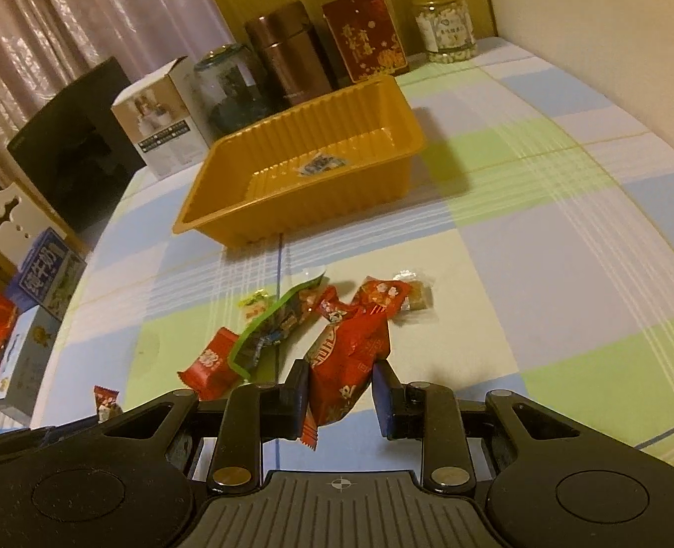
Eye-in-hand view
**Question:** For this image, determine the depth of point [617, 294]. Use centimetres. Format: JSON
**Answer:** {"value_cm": 21.6}

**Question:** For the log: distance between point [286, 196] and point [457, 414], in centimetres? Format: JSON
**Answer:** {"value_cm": 29.6}

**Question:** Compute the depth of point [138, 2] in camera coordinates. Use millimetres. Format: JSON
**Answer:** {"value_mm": 1053}

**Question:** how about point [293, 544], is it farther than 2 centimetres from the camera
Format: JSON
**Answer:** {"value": true}

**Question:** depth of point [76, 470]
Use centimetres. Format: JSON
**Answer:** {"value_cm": 4.8}

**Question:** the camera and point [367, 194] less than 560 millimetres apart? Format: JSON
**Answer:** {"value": true}

